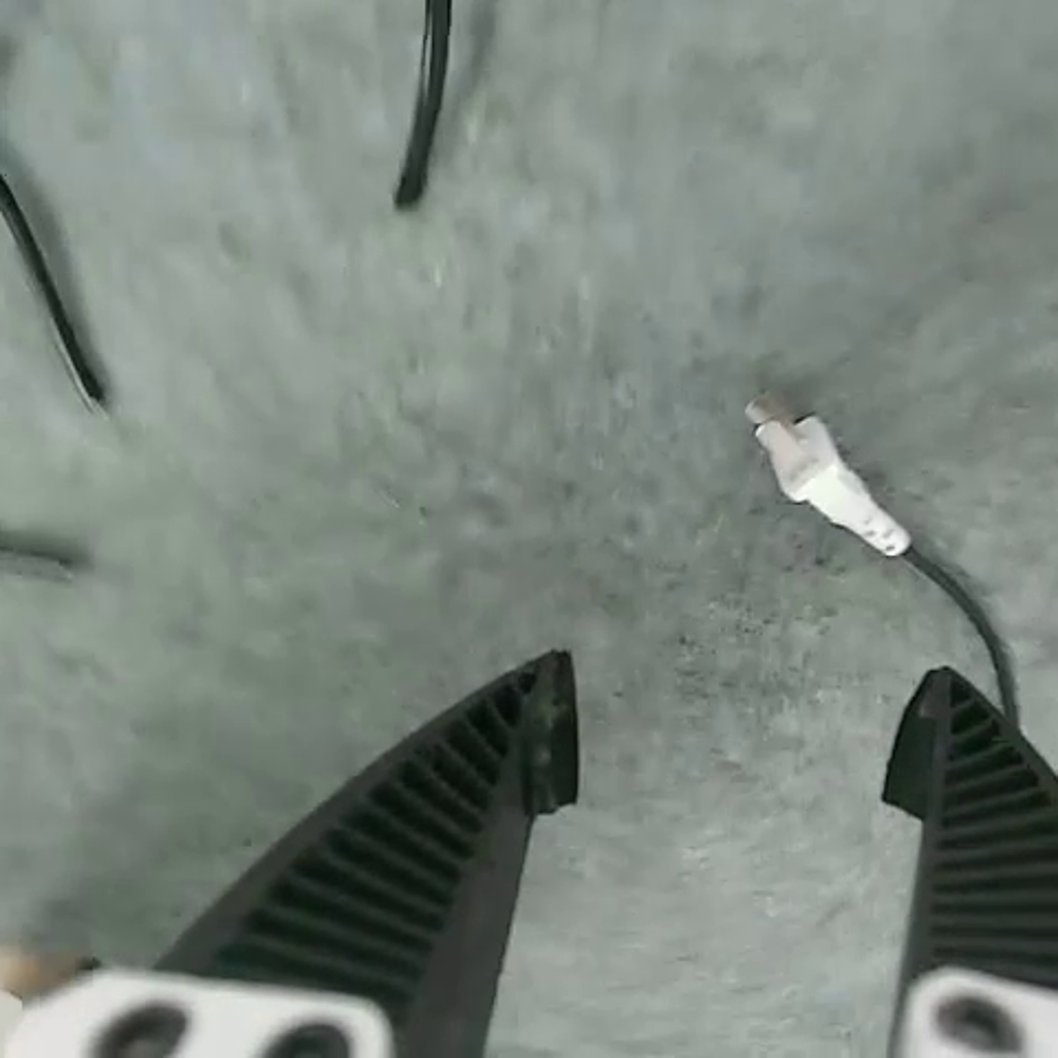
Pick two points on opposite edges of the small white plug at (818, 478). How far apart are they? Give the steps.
Actual size ≈ 4.8 cm
Edge pixels: (758, 400), (871, 546)
Size in the image = √((871 − 758)² + (546 − 400)²) = 185 px
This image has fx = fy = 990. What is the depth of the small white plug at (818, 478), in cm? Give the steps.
Depth = focal length × actual size ÷ size in the image = 990 × 4.8 ÷ 185 = 25.7 cm
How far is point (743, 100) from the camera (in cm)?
23.0
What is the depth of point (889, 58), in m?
0.233
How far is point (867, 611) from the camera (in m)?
0.267
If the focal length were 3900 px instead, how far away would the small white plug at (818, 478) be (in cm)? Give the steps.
Depth = focal length × actual size ÷ size in the image = 3900 × 4.8 ÷ 185 = 101.2 cm
